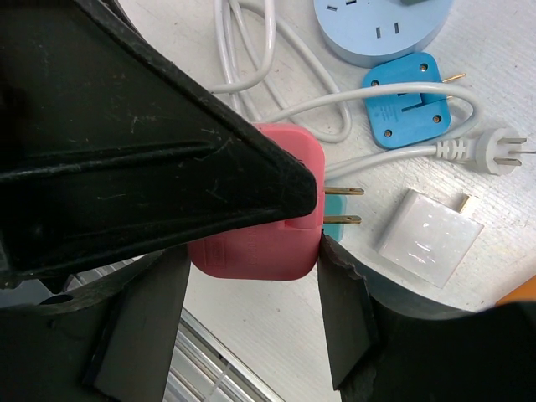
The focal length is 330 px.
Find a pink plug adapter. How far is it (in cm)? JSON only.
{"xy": [278, 250], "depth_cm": 13.6}
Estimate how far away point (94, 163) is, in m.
0.080
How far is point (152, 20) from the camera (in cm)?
32.4
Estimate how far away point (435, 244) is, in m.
0.239
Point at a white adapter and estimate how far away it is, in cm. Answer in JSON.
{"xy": [429, 238], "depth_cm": 24.0}
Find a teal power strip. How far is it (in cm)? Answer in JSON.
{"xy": [336, 203], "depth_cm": 25.8}
